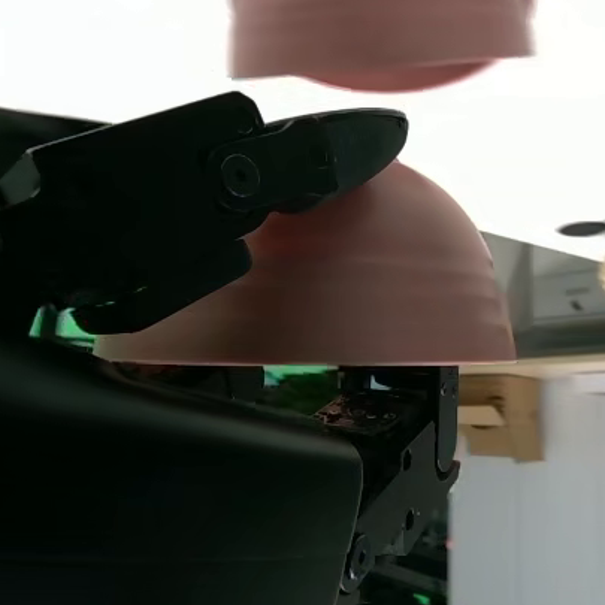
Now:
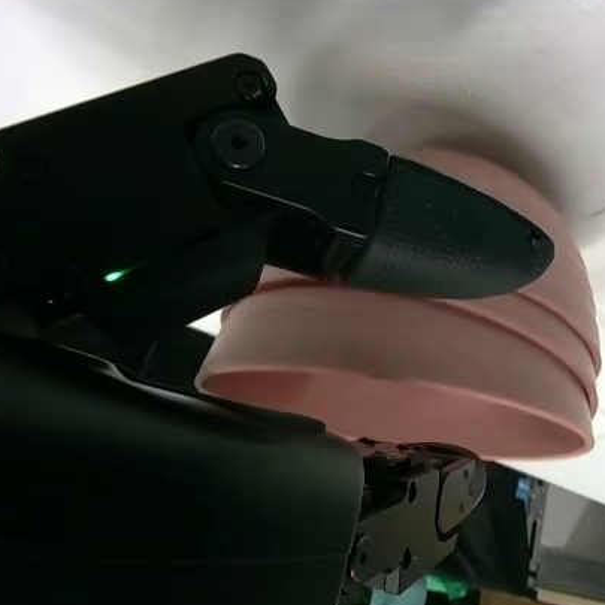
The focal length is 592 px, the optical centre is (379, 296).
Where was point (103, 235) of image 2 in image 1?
on the gripper
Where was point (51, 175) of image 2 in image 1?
on the gripper
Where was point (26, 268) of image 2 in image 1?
on the gripper
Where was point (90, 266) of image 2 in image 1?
on the gripper
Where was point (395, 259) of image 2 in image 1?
moved
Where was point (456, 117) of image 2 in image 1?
out of view
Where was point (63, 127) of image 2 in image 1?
on the gripper
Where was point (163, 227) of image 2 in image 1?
on the gripper
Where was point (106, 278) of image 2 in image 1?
on the gripper
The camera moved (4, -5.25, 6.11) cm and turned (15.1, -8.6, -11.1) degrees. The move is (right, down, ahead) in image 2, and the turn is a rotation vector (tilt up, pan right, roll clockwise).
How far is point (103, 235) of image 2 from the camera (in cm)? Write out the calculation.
In image 1: it moves with the camera, so can't triangulate
Depth ≈ 7.5 cm
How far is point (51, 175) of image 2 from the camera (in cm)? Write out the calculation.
In image 1: it moves with the camera, so can't triangulate
Depth ≈ 7.5 cm
